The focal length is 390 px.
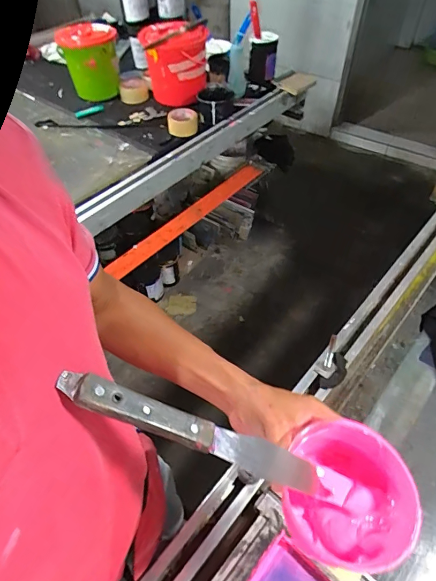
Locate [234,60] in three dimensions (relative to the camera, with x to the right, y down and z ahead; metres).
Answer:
(0.053, -0.747, 1.265)

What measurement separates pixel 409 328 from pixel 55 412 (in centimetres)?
168.9

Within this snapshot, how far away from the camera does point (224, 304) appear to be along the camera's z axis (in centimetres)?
177.3

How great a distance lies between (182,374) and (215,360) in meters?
0.043

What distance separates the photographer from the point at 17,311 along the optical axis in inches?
9.92

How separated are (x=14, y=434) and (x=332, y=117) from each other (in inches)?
95.41

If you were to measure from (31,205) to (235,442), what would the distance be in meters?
0.246

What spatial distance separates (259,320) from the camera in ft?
5.593

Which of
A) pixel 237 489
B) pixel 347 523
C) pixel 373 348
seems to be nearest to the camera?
pixel 347 523

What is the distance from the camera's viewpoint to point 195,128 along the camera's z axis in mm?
1186

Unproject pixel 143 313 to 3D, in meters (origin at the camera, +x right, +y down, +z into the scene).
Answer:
(-0.095, 0.030, 0.495)

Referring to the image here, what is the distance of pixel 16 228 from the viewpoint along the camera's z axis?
267mm

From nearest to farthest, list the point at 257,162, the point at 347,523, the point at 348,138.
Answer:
the point at 347,523
the point at 257,162
the point at 348,138

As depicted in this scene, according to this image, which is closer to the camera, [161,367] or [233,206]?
[161,367]

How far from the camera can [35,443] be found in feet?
0.841

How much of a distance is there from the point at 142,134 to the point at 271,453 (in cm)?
109.6

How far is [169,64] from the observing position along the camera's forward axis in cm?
116.5

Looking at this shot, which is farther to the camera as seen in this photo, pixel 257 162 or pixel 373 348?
pixel 257 162

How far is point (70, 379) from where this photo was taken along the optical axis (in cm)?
27.9

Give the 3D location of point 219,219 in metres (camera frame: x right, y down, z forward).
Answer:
(0.008, -0.306, 1.667)

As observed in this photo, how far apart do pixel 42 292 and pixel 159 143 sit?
3.278 feet

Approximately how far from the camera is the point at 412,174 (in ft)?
7.298

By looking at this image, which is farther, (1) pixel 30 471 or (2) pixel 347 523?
(2) pixel 347 523
